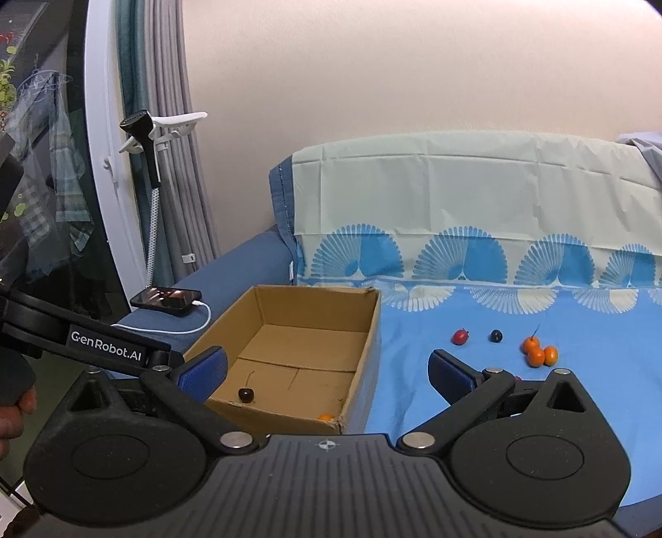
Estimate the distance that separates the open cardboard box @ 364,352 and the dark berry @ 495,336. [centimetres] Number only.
32.6
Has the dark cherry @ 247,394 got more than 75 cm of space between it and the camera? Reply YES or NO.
NO
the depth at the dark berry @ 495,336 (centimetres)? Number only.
56.3
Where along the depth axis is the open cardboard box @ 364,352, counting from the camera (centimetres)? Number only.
42.1
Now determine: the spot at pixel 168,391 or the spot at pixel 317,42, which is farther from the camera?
spot at pixel 317,42
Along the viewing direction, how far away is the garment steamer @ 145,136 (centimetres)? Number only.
75.3
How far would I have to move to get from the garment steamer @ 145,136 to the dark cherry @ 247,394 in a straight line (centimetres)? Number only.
80.2
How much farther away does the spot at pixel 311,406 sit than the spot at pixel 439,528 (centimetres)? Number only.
43.1
